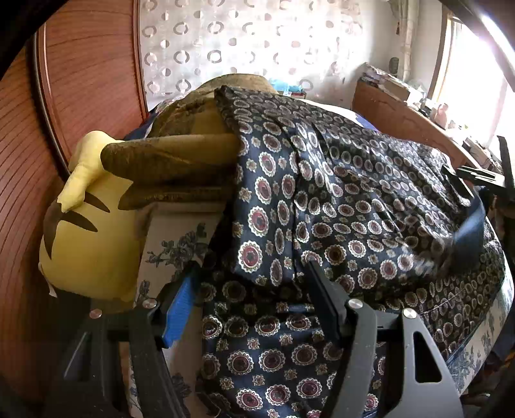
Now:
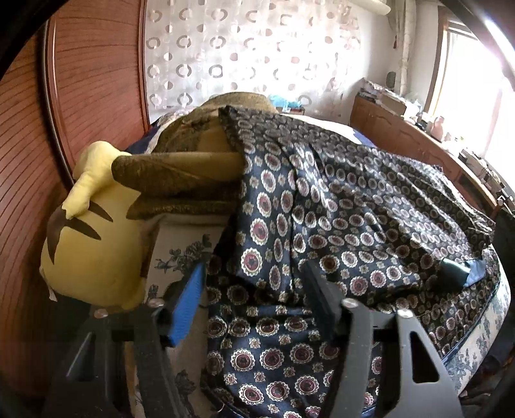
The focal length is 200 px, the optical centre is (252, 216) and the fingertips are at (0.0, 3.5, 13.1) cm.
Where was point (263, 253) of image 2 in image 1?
[263, 246]
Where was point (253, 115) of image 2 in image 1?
[251, 95]
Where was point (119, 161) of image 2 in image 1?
[108, 149]
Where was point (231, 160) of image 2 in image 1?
[226, 142]
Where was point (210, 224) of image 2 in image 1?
[205, 213]
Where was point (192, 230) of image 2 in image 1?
[185, 219]
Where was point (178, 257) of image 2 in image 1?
[171, 249]
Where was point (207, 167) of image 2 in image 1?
[200, 150]
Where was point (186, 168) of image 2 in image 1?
[177, 153]
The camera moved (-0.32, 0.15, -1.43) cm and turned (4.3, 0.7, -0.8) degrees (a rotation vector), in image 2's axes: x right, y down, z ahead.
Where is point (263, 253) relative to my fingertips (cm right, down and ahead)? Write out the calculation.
Match in image 1: (263, 246)
Lens distortion: small
With the camera's turn undone = (263, 246) rotated by (-4.3, -0.7, 0.8) degrees = (260, 262)
Parallax in y = 262 - 253 = 9 px, too small to triangulate
Estimated depth ≈ 12.3 cm
Right of the camera = (x - centre x) * depth / focal length = (263 - 252) * 12.3 / 200 = 0.7 cm
Down from the camera = (y - centre y) * depth / focal length = (253 - 216) * 12.3 / 200 = 2.3 cm
Offset = (right, down, depth) - fingertips = (0.7, 2.3, 12.3) - (0.0, 3.5, 13.1) = (0.7, -1.2, -0.8) cm
Is that point where the fingertips would close? maybe
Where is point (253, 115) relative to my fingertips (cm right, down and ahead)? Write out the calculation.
Match in image 1: (251, 95)
Lens distortion: too large to triangulate
Estimated depth ≈ 20.6 cm
Right of the camera ≈ 0.1 cm
Down from the camera ≈ -11.4 cm
Offset = (right, down, depth) - fingertips = (0.1, -11.4, 20.6) - (0.0, 3.5, 13.1) = (0.1, -14.9, 7.5) cm
Is that point where the fingertips would close? no
